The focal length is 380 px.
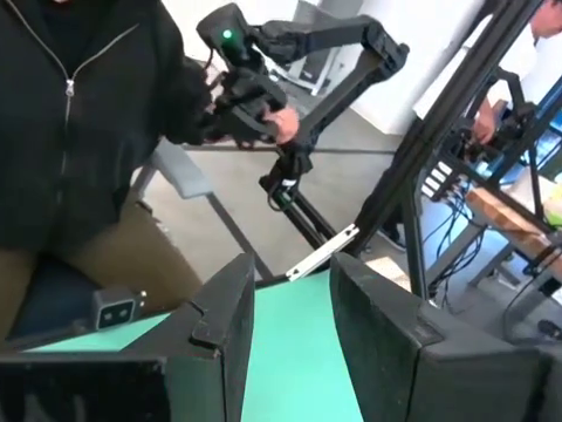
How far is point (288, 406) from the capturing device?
0.492m

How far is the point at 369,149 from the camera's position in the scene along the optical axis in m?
4.415

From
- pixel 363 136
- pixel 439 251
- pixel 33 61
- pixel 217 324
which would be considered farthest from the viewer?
pixel 363 136

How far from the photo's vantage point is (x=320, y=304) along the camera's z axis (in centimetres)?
67.2

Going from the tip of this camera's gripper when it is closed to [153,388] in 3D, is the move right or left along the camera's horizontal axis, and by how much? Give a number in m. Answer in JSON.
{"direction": "left", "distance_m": 0.017}

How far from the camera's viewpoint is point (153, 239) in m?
0.932

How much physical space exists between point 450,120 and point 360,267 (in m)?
0.576

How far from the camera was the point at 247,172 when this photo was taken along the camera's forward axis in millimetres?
2904

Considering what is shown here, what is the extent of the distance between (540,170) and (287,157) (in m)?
1.414

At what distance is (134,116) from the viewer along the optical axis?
71.6cm

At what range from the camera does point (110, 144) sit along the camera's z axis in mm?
710

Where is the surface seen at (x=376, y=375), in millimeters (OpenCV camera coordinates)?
(18, 32, 75)

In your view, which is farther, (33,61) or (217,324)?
(33,61)

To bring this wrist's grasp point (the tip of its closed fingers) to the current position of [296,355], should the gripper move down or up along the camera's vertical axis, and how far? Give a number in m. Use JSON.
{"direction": "down", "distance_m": 0.194}

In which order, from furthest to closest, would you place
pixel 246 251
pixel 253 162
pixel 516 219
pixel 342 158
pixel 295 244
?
pixel 342 158 → pixel 253 162 → pixel 295 244 → pixel 246 251 → pixel 516 219

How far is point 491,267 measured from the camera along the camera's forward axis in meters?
2.730

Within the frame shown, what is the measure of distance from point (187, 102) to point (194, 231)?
57.80 inches

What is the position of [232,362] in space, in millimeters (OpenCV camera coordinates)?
(-9, 28, 70)

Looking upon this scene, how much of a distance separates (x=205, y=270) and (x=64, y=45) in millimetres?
1465

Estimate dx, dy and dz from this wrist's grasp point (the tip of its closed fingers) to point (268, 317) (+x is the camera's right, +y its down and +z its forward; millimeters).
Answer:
(-25, 148, 492)

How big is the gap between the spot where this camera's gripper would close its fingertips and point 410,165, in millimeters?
589

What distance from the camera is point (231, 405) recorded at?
71 millimetres

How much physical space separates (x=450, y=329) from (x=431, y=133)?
60.5 cm

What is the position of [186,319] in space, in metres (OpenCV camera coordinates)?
(-0.017, 0.019, 0.068)

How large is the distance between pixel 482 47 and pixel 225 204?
202.2 centimetres

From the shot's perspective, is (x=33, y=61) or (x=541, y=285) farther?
(x=541, y=285)

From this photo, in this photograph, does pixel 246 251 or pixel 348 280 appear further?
pixel 246 251
